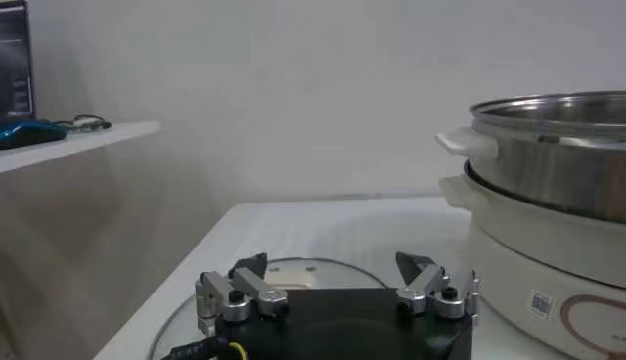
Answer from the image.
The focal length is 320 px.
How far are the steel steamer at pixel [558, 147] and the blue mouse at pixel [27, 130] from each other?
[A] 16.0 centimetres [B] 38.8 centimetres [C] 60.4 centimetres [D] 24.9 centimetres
C

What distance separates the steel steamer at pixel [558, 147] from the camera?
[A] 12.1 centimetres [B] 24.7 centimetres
B

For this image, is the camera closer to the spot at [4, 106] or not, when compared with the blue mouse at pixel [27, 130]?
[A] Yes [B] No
B

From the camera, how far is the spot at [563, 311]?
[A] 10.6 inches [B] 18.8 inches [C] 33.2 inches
A

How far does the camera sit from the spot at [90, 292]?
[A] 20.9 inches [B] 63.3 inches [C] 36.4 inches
C

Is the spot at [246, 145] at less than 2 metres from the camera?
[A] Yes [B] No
A

